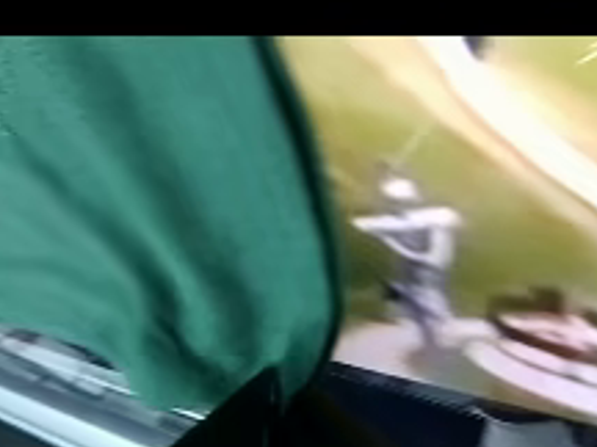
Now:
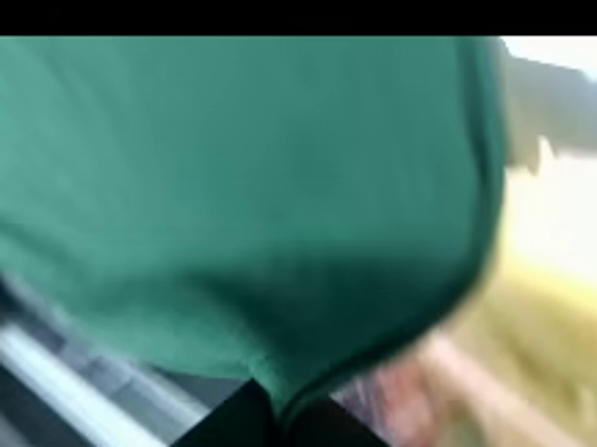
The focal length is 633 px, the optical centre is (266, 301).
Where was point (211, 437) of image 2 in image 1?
on the gripper
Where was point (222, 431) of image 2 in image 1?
on the gripper
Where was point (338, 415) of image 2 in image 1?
on the gripper
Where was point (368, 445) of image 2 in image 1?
on the gripper
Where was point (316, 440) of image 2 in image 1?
on the gripper
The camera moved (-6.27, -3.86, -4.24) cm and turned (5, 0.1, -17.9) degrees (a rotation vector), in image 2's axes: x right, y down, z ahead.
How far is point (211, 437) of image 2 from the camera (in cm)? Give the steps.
Same point in image 1: it moves with the camera, so can't triangulate
Depth by eye ~ 12.0 cm
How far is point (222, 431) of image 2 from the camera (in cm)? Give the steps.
Same point in image 1: it moves with the camera, so can't triangulate
Depth by eye ~ 12.3 cm
